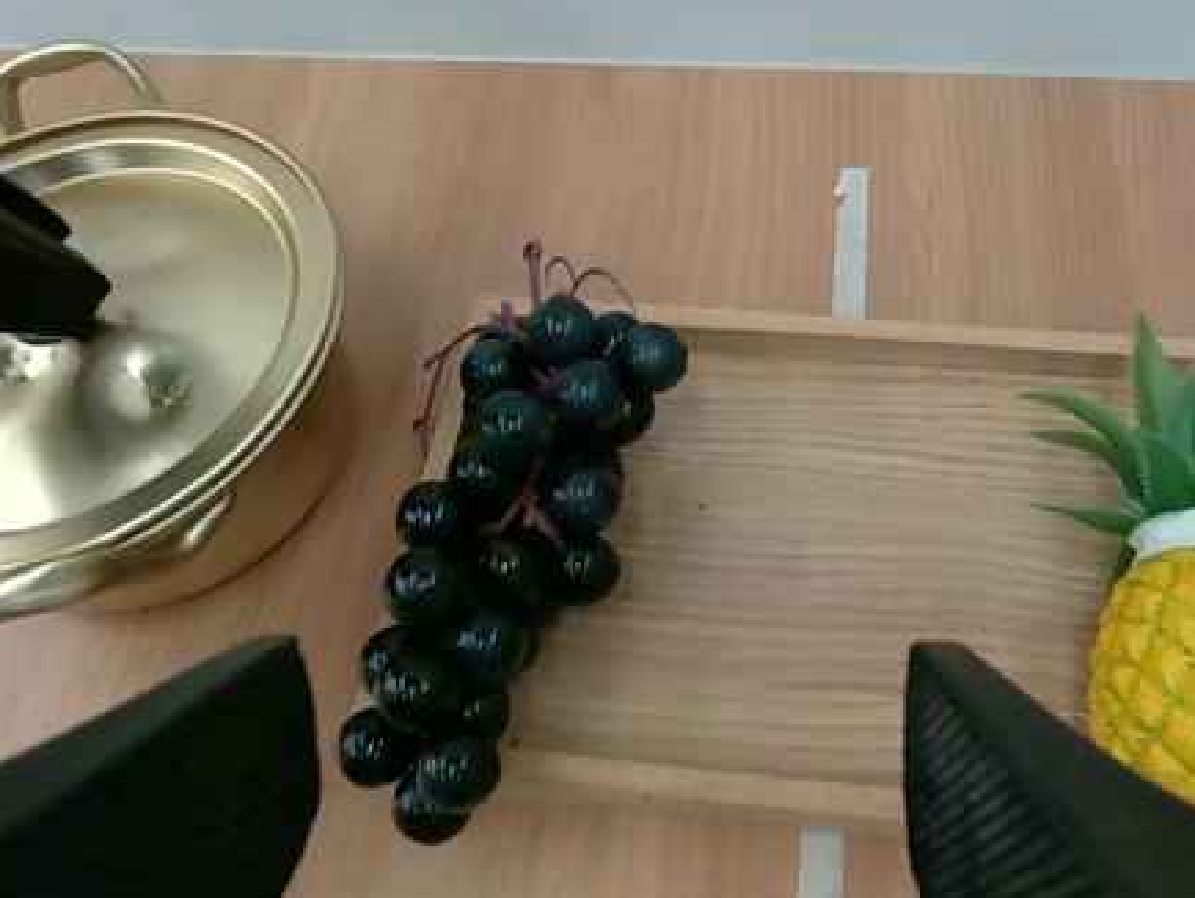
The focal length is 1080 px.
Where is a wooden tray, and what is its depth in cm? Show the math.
Pixel: (841, 475)
Opposite edges: (792, 821), (844, 319)
Size in pixels = √((844 - 792)² + (821 - 319)²) = 505 px
Actual size ≈ 15.9 cm
Depth = focal length × actual size / size in pixels = 1080 × 15.9 / 505 = 34.0 cm
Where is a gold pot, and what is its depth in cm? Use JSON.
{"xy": [111, 469], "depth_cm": 28.9}
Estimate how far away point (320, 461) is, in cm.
34.5
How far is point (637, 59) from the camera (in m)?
0.469
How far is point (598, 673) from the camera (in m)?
0.316
